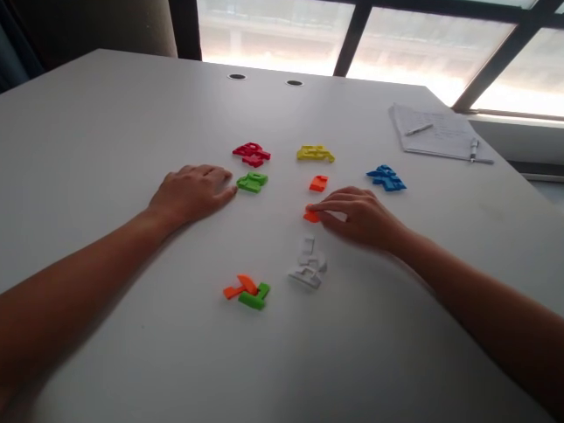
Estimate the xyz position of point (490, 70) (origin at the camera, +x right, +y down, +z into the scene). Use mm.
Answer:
(1194, -1079, 1497)

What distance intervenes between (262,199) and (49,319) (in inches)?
12.60

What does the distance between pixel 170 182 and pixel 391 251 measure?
341mm

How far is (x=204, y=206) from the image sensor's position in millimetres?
402

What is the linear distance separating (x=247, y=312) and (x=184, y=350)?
0.259 ft

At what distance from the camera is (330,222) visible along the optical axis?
416 mm

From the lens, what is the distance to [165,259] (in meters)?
0.35

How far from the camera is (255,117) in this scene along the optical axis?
86.8 centimetres

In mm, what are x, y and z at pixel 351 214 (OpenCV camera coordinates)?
(97, 4, 386)

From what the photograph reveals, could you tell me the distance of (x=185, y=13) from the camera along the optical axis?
1126 mm

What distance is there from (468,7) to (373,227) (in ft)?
5.57

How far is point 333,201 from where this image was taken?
40.5cm

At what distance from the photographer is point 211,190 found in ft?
1.36

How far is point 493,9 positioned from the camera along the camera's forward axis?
47.10 inches

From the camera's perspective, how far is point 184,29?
3.938ft

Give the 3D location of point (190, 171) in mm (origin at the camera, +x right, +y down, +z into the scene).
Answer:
(-149, -88, 434)

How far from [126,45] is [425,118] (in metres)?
1.51
